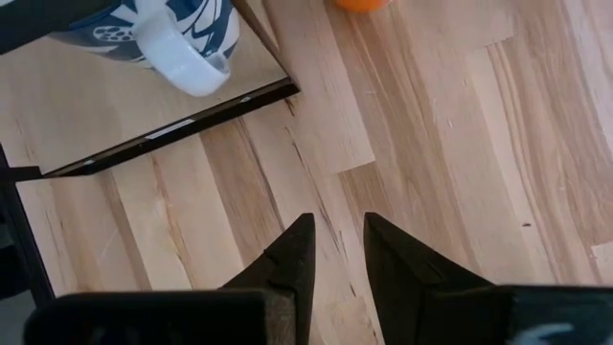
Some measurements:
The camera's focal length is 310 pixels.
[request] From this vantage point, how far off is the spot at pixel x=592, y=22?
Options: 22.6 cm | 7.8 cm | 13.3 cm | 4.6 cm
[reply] 22.6 cm
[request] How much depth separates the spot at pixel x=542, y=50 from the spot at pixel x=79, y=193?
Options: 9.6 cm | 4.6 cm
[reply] 4.6 cm
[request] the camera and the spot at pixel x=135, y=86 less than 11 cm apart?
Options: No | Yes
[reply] No
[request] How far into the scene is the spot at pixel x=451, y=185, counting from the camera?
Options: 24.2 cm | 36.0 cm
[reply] 24.2 cm
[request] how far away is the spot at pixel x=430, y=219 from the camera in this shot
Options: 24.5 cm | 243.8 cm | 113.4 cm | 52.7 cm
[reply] 24.5 cm
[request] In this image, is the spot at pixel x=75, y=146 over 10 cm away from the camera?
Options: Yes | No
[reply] Yes
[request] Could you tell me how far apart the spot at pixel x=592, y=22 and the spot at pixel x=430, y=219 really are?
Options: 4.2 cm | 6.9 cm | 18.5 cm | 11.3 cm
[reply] 18.5 cm
